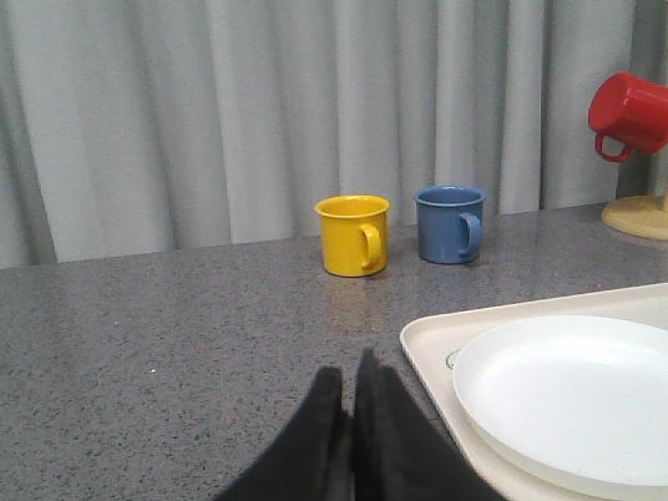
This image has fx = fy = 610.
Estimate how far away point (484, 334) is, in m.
0.46
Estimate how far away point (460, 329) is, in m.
0.51
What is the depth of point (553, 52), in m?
0.76
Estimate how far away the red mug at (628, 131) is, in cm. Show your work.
Physical size ≈ 9.0 cm
Endpoints: (620, 161), (645, 80)
Apparent size = sqrt((645 - 620)^2 + (161 - 80)^2) = 85 px
Depth = focal length * physical size / apparent size = 610 * 9.0 / 85 = 64.6 cm
